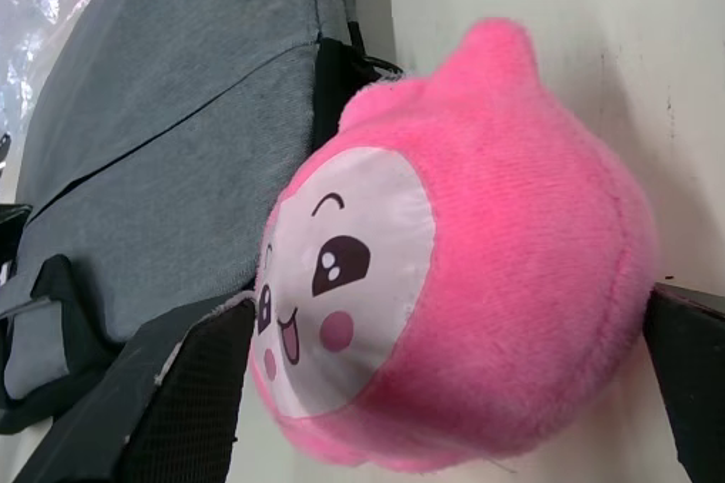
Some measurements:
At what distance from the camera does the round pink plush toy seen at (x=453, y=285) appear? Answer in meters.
0.083 meters
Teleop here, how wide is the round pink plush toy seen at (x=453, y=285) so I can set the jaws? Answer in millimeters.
79 millimeters
